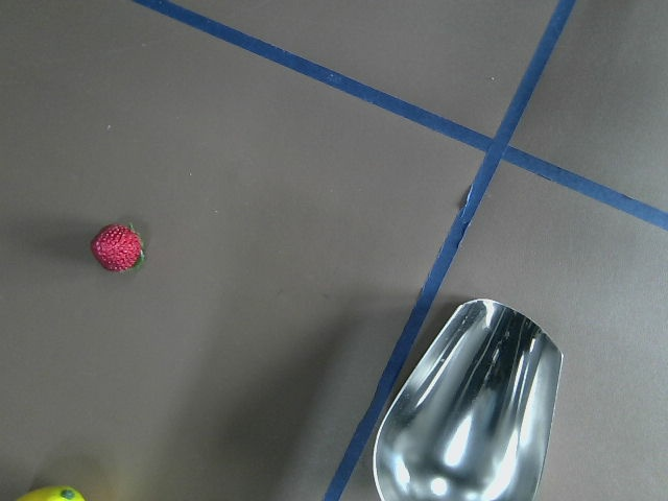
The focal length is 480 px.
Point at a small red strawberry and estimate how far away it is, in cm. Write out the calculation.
Pixel: (117, 247)
Edge pixels: (109, 225), (124, 269)
Apparent size = √((124 − 109)² + (269 − 225)²) = 46 px
Physical size ≈ 3.1 cm
Depth = focal length × physical size ÷ apparent size = 480 × 3.1 ÷ 46 = 32.3 cm
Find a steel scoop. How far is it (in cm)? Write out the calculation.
Pixel: (464, 430)
Edge pixels: (399, 393), (551, 420)
Apparent size = √((551 − 399)² + (420 − 393)²) = 154 px
Physical size ≈ 9.6 cm
Depth = focal length × physical size ÷ apparent size = 480 × 9.6 ÷ 154 = 29.9 cm
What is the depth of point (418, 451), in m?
0.297
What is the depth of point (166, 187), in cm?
34.2
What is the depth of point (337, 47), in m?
0.331
